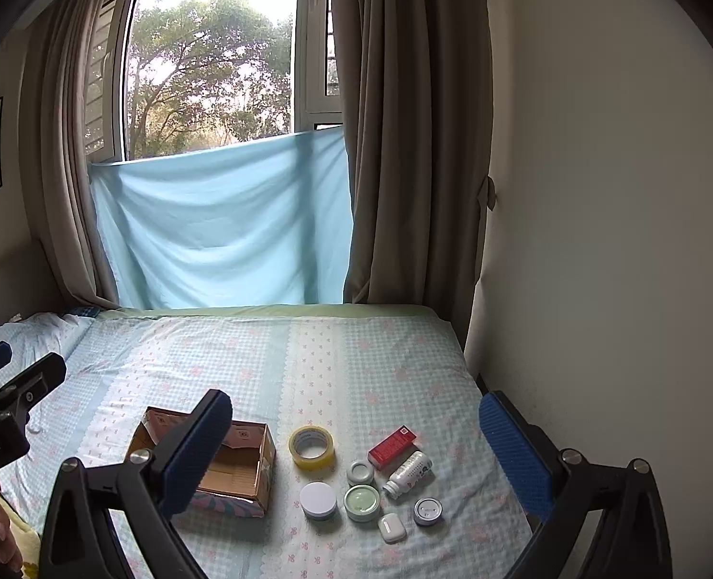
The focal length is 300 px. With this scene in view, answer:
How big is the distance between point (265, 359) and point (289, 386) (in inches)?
5.40

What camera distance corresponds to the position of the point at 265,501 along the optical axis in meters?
0.424

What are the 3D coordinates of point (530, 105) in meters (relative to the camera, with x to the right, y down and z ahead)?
(0.481, -0.523, 0.589)

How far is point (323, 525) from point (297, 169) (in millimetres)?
1104

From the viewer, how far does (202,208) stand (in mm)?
1067

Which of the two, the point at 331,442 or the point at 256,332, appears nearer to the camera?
the point at 331,442

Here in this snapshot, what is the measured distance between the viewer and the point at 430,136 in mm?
815

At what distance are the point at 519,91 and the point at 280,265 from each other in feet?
3.639

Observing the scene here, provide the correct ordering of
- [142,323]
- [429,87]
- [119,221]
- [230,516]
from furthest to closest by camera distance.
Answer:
[119,221] → [142,323] → [429,87] → [230,516]

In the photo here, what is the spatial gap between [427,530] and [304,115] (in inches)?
50.31

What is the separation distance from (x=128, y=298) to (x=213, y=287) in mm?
590

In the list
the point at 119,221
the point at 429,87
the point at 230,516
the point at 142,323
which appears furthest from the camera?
the point at 119,221

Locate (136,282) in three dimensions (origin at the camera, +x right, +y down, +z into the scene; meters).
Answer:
(-1.135, -0.058, 1.206)

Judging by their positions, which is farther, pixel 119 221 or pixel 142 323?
pixel 119 221

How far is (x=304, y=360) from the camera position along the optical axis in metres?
0.816

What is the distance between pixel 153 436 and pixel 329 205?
978mm

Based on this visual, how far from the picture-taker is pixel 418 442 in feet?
1.886

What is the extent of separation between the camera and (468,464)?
50.9 cm

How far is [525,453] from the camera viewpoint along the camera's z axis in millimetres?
73

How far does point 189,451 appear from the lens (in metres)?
0.072

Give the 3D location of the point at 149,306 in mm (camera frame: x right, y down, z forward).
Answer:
(-1100, 73, 1277)

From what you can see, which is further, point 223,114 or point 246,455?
point 223,114

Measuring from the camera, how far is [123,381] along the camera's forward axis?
0.678m
